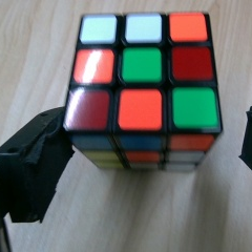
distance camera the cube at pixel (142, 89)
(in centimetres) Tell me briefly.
The range from the camera to the cube at pixel (142, 89) is 7.7 centimetres.
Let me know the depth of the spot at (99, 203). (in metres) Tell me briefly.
In camera coordinates, the spot at (99, 203) has a depth of 0.124 metres.
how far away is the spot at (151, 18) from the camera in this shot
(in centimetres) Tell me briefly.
Along the camera's viewing axis, the spot at (151, 18) is 8.7 centimetres out.
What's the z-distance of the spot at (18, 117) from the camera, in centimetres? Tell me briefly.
The spot at (18, 117) sits 15.2 centimetres from the camera.
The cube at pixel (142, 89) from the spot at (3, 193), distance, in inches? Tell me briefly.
The Euclidean distance from the cube at pixel (142, 89) to the spot at (3, 193) measures 2.0 inches.
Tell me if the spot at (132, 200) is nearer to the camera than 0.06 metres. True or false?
false
